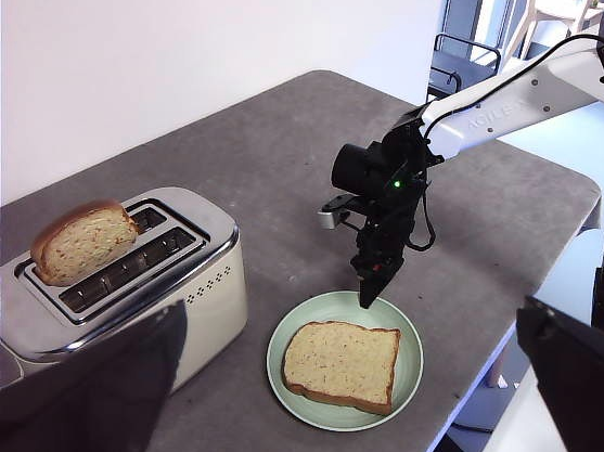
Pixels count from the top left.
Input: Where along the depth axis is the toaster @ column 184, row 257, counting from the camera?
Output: Approximately 52.7 centimeters
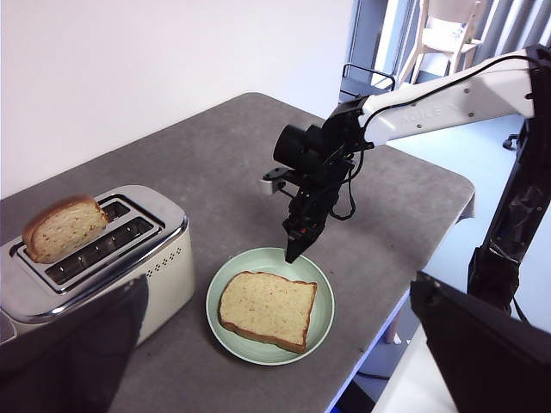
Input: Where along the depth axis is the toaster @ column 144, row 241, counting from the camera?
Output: Approximately 52.6 centimeters
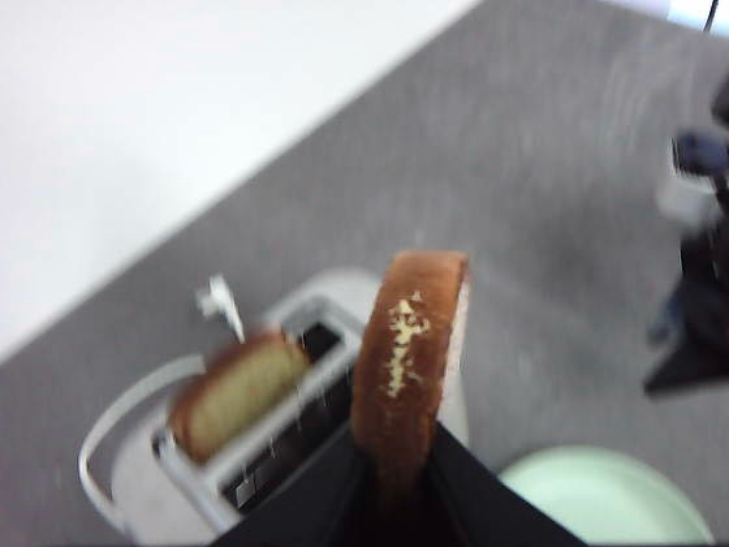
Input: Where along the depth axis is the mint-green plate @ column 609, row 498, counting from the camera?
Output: Approximately 50.0 centimeters
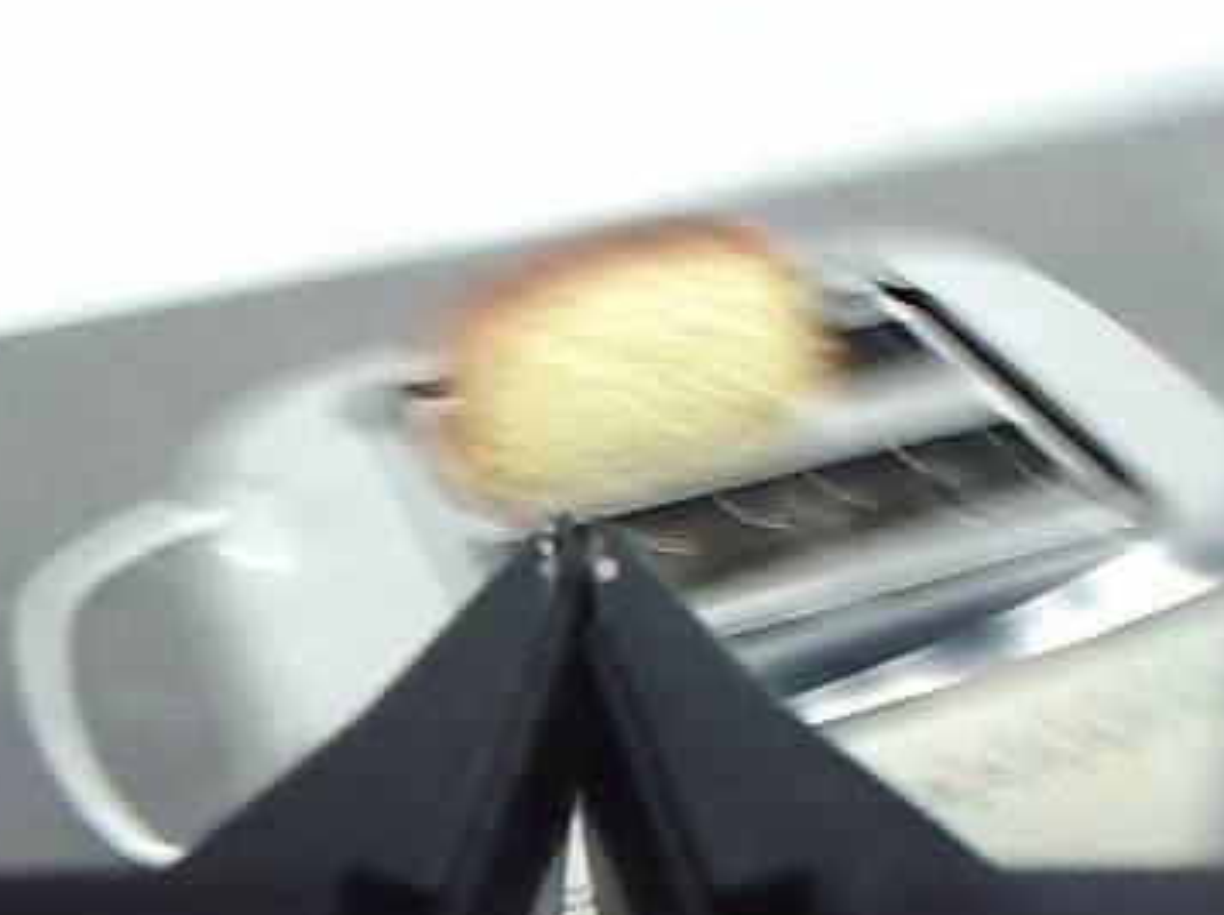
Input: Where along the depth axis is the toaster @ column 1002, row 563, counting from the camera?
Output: Approximately 34.8 centimeters
